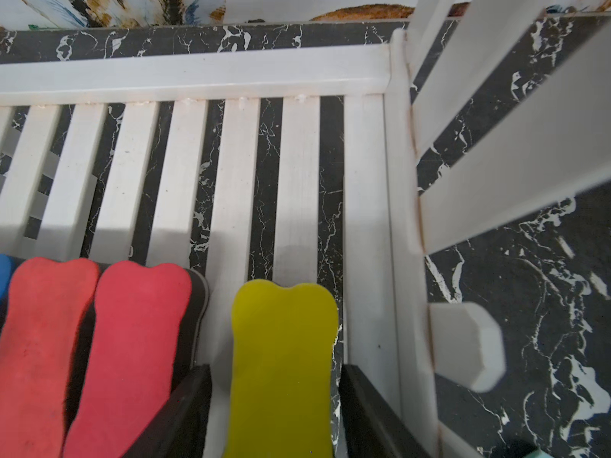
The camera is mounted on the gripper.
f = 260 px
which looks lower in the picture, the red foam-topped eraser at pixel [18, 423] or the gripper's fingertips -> The red foam-topped eraser at pixel [18, 423].
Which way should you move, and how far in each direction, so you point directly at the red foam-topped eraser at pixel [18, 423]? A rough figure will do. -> Left 9 cm, down 1 cm.
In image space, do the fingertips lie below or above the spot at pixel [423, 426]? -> Above.
